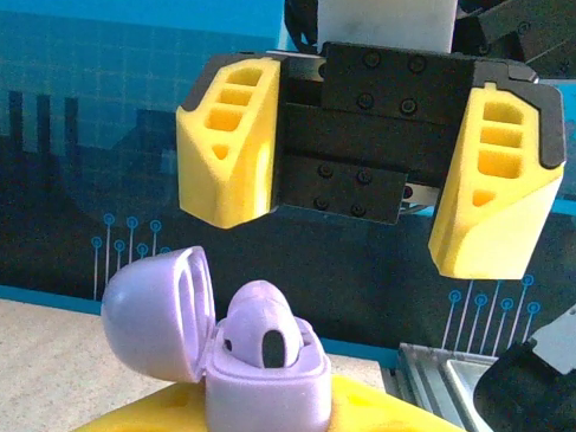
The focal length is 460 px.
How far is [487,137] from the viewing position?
13.5 centimetres

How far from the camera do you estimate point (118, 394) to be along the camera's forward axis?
477 mm

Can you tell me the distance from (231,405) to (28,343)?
58.9 cm

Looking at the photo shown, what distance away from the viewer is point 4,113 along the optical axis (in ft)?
2.157

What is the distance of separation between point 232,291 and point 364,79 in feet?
1.807

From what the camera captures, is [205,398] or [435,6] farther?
[435,6]

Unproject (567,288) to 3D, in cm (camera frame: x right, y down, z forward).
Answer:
(38.6, 10.1, 65.2)

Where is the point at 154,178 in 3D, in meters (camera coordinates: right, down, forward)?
(-0.195, -0.055, 0.663)

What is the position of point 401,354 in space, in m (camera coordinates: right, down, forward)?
(0.164, 0.201, 0.667)

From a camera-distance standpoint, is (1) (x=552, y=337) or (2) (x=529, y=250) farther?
(1) (x=552, y=337)

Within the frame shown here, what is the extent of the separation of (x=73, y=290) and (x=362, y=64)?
67.3cm

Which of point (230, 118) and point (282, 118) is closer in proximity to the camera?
point (230, 118)

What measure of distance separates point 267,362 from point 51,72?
27.62 inches

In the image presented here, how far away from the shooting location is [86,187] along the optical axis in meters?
0.673

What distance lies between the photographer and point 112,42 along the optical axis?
63.0 centimetres

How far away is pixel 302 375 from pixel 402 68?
13.3cm

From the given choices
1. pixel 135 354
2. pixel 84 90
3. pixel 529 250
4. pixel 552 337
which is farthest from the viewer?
pixel 84 90

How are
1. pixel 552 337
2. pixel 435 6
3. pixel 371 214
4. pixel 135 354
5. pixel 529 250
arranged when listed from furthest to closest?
1. pixel 552 337
2. pixel 371 214
3. pixel 435 6
4. pixel 529 250
5. pixel 135 354

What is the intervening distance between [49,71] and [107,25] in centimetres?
10.9

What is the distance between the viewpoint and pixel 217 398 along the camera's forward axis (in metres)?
0.066

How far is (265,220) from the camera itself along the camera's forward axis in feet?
2.173

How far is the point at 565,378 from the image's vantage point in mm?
323

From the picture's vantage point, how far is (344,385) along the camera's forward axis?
0.082 m
